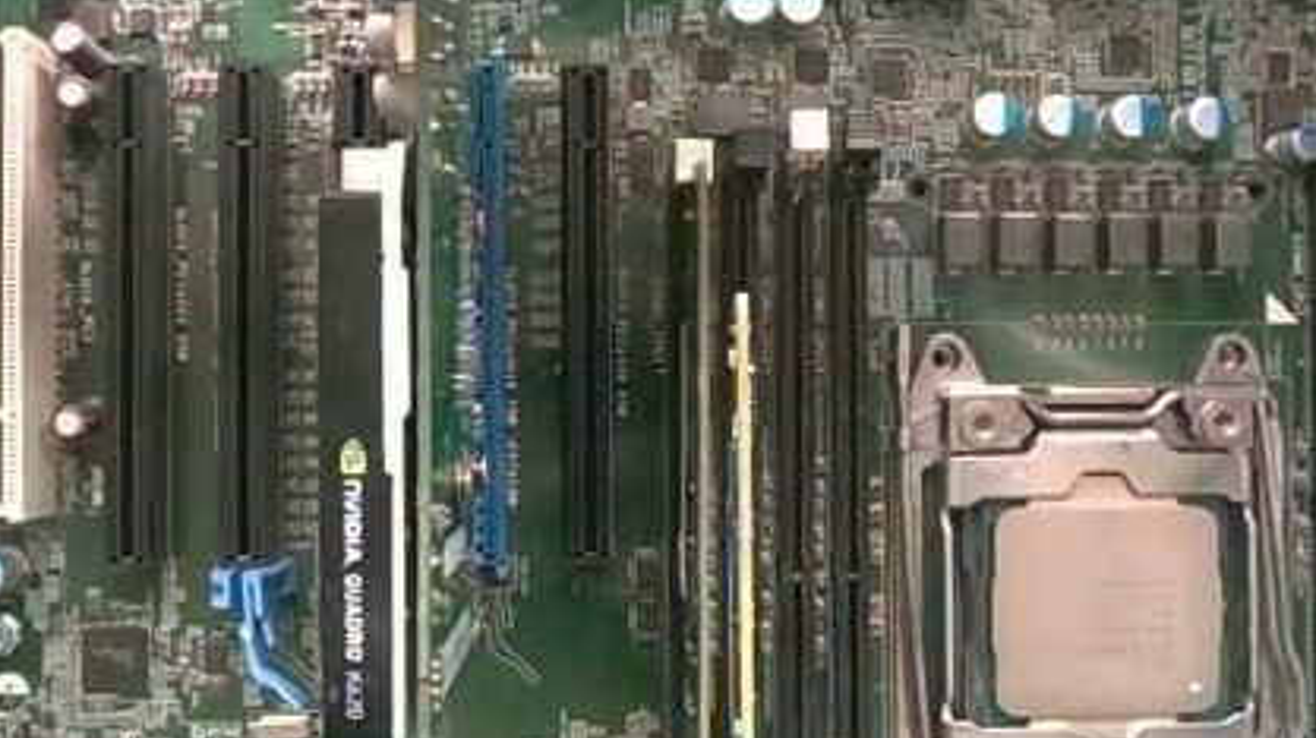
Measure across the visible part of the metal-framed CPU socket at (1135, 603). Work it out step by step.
Real span ~ 7.6 cm
Opposite edges: (894, 603), (1289, 603)
Span in pixels = 1289 - 894 = 395 px
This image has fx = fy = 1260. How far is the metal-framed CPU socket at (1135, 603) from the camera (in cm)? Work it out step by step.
Distance from the camera = focal length * real span / span in pixels = 1260 * 7.6 / 395 = 24.2 cm
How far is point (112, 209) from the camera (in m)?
0.222
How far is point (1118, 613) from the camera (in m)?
0.232
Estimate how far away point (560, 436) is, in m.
0.233
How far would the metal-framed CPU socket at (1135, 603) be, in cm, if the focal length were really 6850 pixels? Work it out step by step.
Distance from the camera = focal length * real span / span in pixels = 6850 * 7.6 / 395 = 131.8 cm
